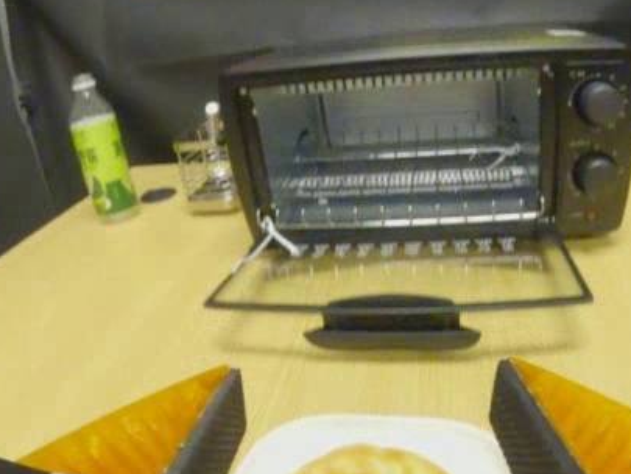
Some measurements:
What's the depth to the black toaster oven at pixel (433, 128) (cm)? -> About 60.5 centimetres
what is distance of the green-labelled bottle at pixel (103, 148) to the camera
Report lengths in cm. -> About 58.2 centimetres
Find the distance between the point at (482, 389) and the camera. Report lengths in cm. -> About 28.3 centimetres
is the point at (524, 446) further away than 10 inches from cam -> No
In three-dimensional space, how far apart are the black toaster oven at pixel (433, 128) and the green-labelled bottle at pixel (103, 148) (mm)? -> About 411 millimetres
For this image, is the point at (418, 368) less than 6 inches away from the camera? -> No
